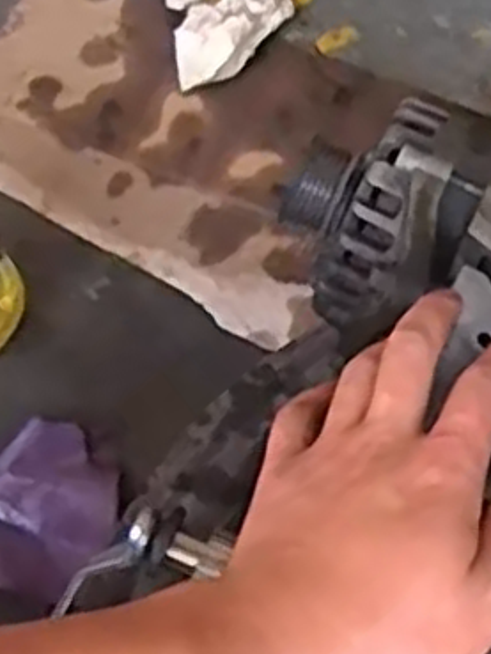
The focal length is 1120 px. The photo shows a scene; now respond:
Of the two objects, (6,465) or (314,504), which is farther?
(6,465)

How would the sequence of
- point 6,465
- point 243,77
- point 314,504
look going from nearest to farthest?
point 314,504, point 6,465, point 243,77

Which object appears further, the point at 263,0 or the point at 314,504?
the point at 263,0

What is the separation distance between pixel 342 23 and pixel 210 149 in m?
0.175

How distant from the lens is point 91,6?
1011 mm

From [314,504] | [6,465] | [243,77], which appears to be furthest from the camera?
[243,77]

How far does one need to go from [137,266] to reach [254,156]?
0.437 feet

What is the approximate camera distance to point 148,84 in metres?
0.971

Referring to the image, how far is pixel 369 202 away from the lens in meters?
0.565

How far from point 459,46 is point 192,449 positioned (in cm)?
49.6

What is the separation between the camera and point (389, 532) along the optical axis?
354mm

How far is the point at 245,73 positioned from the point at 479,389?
0.619 metres

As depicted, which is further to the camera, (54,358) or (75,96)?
(75,96)

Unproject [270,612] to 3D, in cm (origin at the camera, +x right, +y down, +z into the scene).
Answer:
(0.7, 8.7, 33.5)

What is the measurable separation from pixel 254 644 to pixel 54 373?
1.793 feet

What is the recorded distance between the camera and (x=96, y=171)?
0.944 m

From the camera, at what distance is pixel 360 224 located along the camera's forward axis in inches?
22.36

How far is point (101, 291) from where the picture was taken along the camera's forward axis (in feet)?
2.941

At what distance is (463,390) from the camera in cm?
39.5

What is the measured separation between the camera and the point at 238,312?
2.904 ft

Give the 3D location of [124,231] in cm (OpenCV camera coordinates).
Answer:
(-9.6, -7.6, 92.0)

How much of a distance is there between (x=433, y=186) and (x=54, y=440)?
1.242ft

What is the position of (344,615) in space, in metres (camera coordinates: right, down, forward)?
(0.030, 0.088, 0.336)
